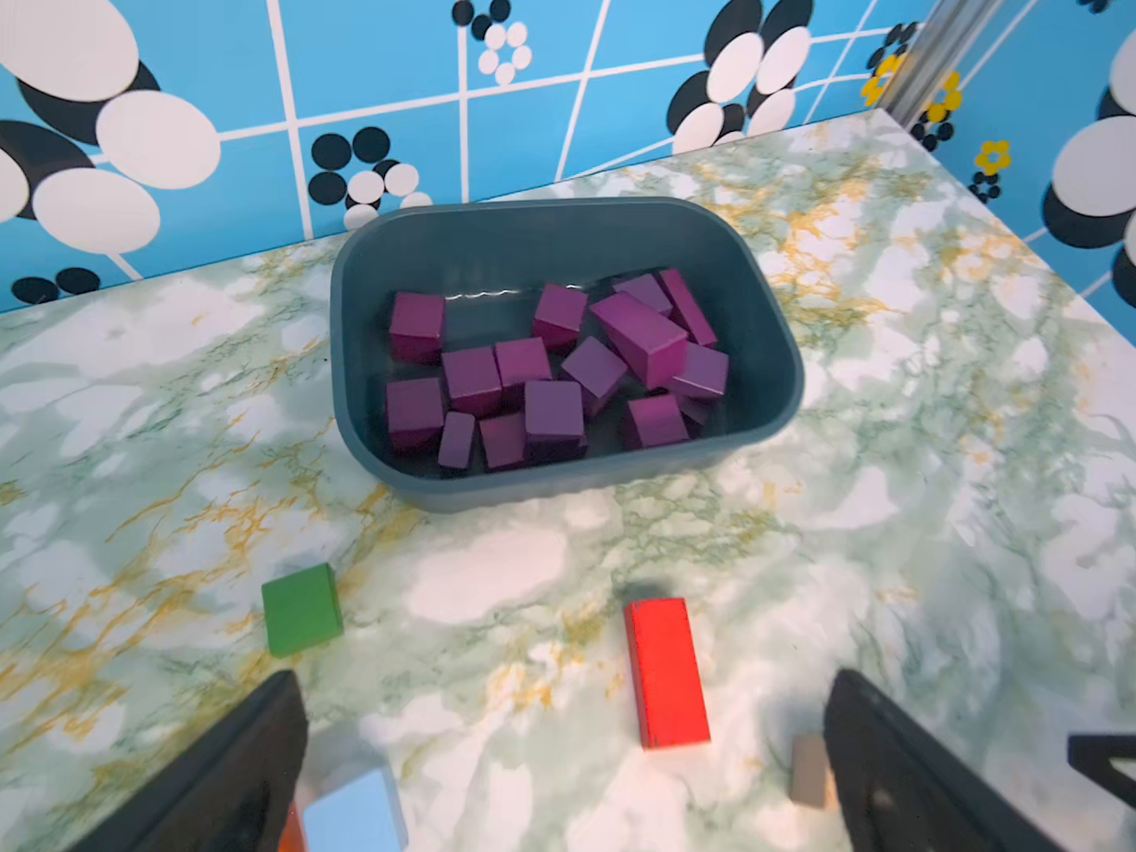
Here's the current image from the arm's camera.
[request] Can you estimate how wide the red bar located at (668, 688) actually is?
[reply] 3.1cm
[request] Based on this photo, what's the distance between the red bar located at (668, 688) and the green block located at (303, 621)?
[reply] 17.3cm
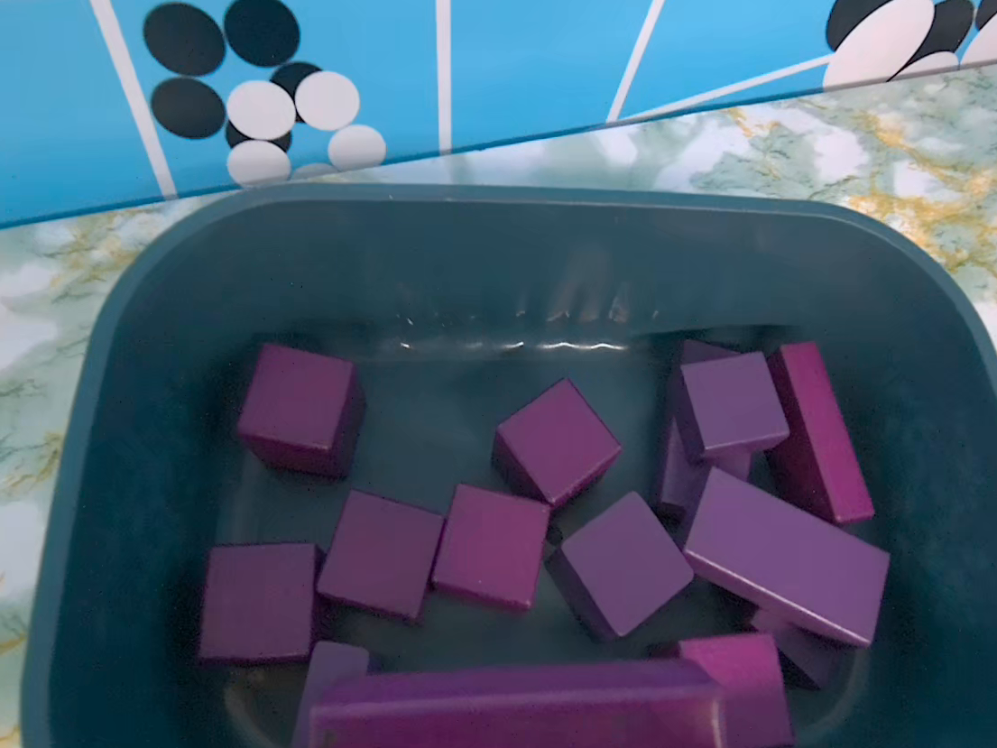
[request] Can you estimate how wide the purple bar located at (785, 560) actually is?
[reply] 3.0cm
